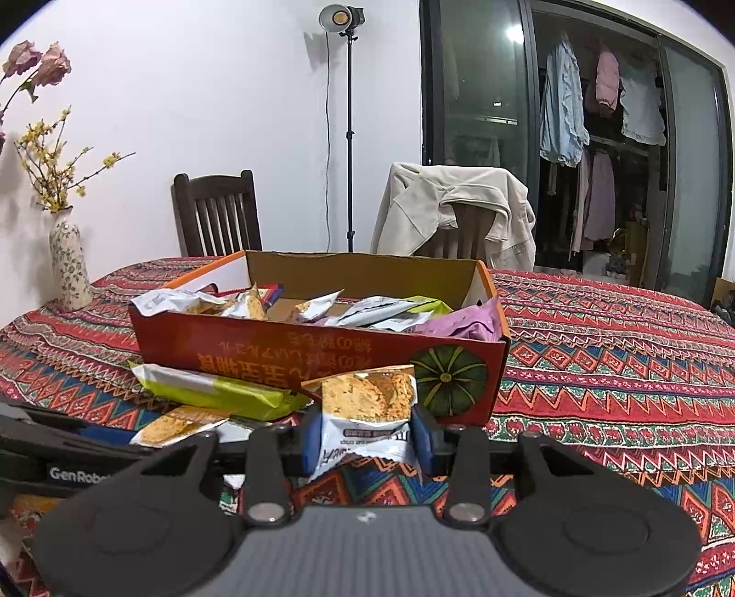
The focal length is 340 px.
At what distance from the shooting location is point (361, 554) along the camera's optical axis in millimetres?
46

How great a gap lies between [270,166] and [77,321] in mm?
1116

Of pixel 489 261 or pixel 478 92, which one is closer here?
pixel 489 261

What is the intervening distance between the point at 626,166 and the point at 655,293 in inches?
126.34

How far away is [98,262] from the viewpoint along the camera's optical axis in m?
0.62

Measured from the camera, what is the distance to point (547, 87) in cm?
179.4

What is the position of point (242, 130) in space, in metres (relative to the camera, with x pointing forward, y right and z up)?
(1.066, -0.475, 0.760)

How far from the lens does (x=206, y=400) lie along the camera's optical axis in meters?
0.22

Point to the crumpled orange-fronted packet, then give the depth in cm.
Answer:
(367, 404), 14.1 cm

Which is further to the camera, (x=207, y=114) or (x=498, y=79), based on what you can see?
(x=498, y=79)

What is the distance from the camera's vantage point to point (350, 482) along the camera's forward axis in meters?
0.19

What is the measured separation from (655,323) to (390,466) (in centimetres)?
49.6

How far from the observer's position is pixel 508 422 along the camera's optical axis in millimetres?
236

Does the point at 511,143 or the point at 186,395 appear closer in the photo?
the point at 186,395

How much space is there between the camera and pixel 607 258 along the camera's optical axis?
2.97 meters

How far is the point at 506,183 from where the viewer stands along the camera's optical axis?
1.02 metres

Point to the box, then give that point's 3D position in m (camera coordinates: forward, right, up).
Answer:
[321, 353], at (0.233, -0.032, -0.015)

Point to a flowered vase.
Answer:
[69,266]

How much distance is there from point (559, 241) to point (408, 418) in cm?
336.6

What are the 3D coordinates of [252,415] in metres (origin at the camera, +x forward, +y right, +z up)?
(0.215, -0.077, -0.056)
